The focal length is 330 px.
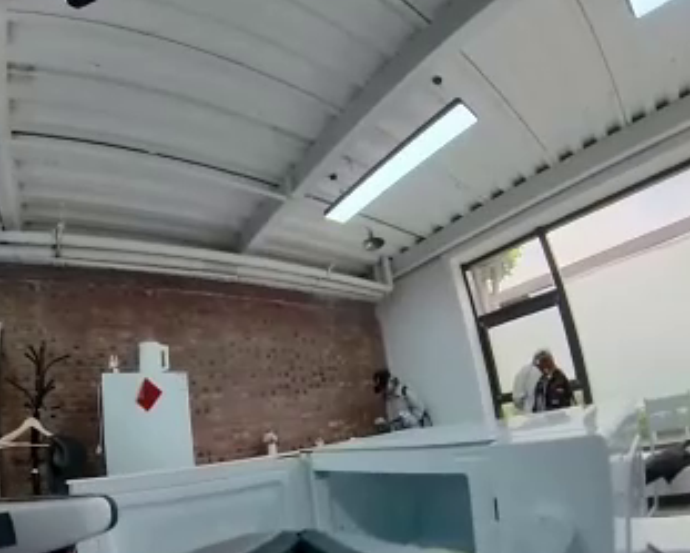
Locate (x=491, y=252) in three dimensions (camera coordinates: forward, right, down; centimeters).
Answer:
(328.5, 143.4, -27.4)

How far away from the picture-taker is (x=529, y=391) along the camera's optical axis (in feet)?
7.261

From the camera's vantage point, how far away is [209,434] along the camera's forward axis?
216.2 cm

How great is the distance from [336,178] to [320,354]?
5.284 feet

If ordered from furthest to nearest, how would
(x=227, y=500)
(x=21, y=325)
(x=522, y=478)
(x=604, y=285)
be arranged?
(x=604, y=285) > (x=21, y=325) > (x=227, y=500) > (x=522, y=478)

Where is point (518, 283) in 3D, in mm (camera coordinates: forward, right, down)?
(3029, 1603, 11)

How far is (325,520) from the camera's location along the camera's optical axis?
0.410 m

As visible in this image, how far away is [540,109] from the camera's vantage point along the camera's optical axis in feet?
7.042

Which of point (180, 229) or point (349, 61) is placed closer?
point (349, 61)

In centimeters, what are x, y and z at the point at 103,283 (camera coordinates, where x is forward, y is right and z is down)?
(215.8, -179.3, -3.2)

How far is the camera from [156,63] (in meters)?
1.417

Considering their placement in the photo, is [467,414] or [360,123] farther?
[467,414]

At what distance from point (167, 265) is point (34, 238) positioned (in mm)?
945

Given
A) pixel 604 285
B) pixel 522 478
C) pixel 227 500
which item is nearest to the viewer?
pixel 522 478

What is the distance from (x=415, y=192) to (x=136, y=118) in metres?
2.071

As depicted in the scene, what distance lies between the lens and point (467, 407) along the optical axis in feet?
9.564

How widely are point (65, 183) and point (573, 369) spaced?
13.247 feet

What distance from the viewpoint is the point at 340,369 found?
3.232 meters

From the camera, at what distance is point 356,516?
45.0 cm

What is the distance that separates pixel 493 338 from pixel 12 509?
11.161ft

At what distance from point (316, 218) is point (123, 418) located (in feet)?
6.959

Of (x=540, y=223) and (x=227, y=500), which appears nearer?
(x=227, y=500)

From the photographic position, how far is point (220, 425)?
7.392 ft
